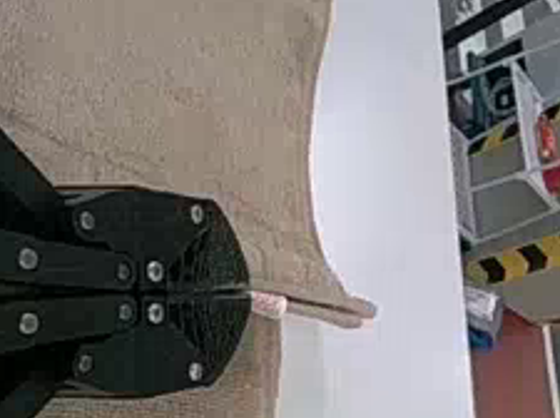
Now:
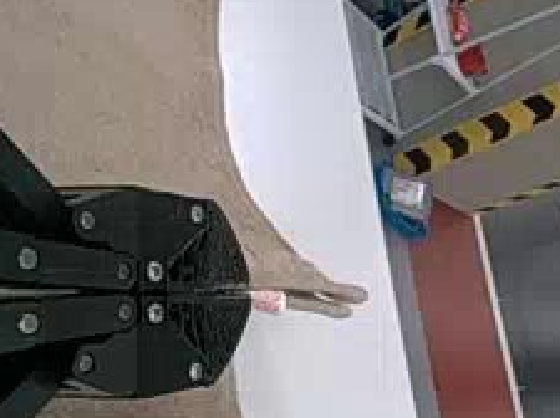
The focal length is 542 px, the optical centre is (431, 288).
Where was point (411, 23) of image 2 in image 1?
[498, 135]
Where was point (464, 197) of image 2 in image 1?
[535, 309]
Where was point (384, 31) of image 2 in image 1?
[470, 140]
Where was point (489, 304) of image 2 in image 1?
out of view
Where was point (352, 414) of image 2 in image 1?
out of view
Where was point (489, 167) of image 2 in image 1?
out of view
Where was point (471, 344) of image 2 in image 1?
out of view
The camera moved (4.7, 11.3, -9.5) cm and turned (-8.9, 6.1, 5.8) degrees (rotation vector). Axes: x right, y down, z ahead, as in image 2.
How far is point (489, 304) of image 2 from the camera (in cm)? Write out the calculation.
In image 1: out of view, so can't triangulate
Depth ≈ 310.4 cm
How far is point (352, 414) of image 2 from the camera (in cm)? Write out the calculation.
In image 1: out of view, so can't triangulate
Depth ≈ 41.6 cm
